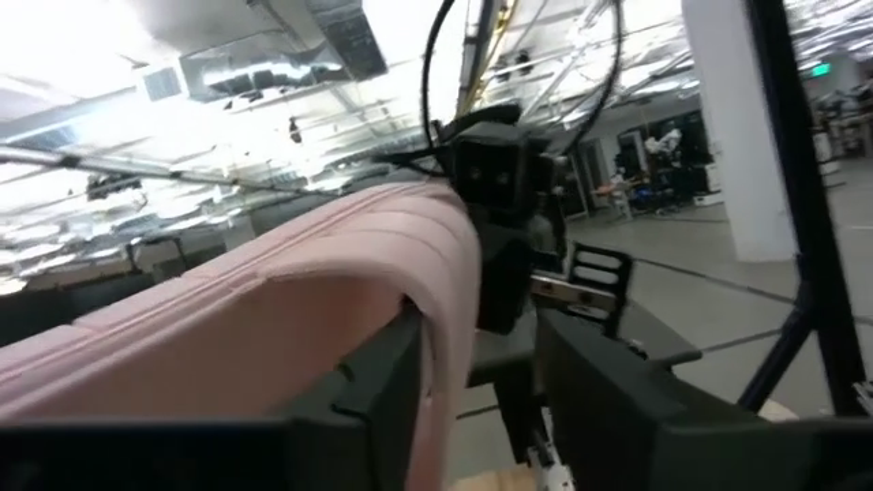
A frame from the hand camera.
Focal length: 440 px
| the pink sole at (261, 328) forward separation from the jaw tips along the tool axis | 2.5 centimeters. |
| fingertip-to-pink sole at (261, 328) lateral offset | Left 6.7 centimeters. |
